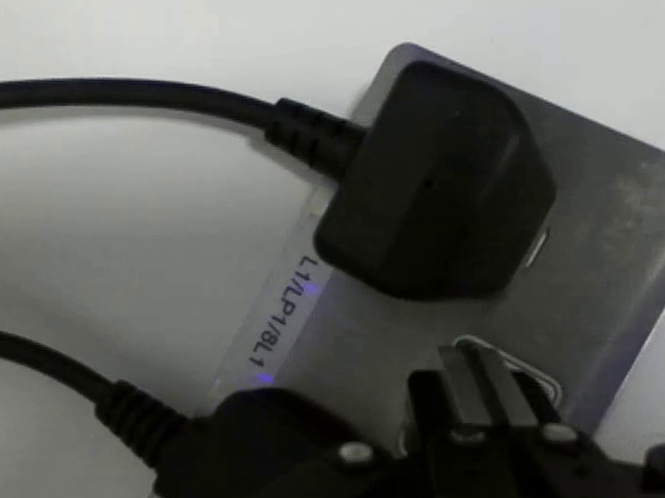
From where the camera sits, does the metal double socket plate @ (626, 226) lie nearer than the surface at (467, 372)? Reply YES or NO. NO
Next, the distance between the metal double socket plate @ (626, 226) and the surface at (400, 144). It's about 5.5 centimetres.
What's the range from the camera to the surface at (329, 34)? 20.3 centimetres, roughly.
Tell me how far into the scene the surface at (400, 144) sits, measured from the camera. Close to 16.8 centimetres.
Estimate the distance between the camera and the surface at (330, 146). I'd say 18.1 centimetres.
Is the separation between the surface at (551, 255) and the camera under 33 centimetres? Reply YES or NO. YES
